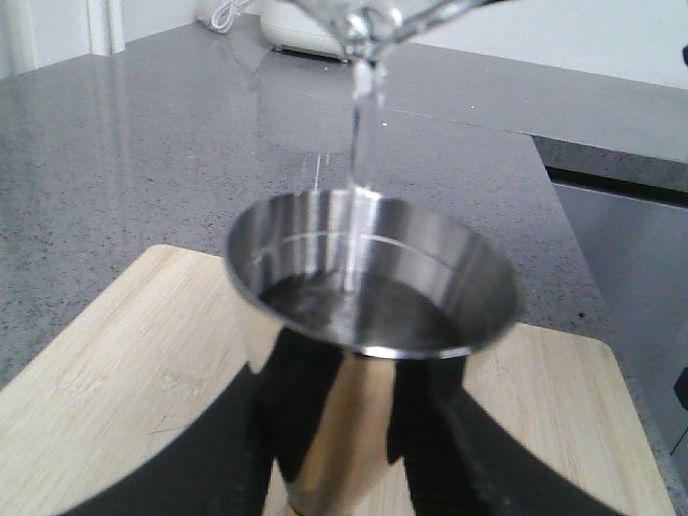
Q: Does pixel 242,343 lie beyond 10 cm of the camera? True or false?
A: true
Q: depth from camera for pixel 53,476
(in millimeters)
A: The depth is 191 mm.
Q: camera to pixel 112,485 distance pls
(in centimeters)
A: Its depth is about 6.6 cm.
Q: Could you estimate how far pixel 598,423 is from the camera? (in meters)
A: Close to 0.249 m.
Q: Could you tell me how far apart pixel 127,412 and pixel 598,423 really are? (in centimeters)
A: Looks like 21.0 cm.
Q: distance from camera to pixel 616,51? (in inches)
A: Approximately 44.7 in.
